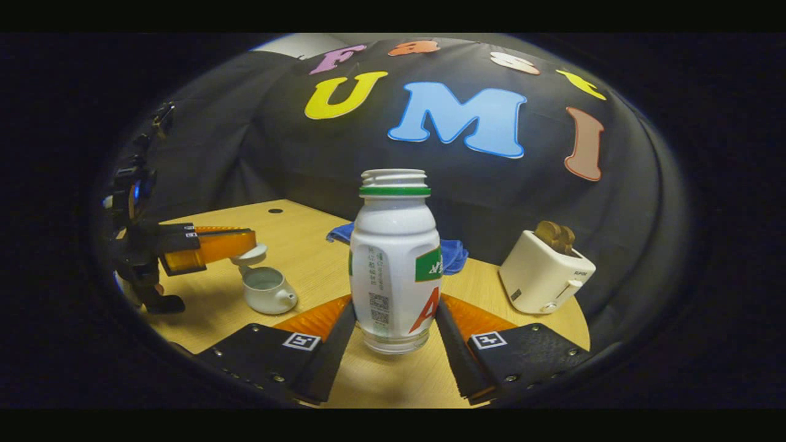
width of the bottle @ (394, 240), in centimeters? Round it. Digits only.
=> 5
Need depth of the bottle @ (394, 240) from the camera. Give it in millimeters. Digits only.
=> 97
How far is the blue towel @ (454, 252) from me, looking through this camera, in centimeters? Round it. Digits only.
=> 43
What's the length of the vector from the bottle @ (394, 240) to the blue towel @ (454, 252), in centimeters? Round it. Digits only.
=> 37
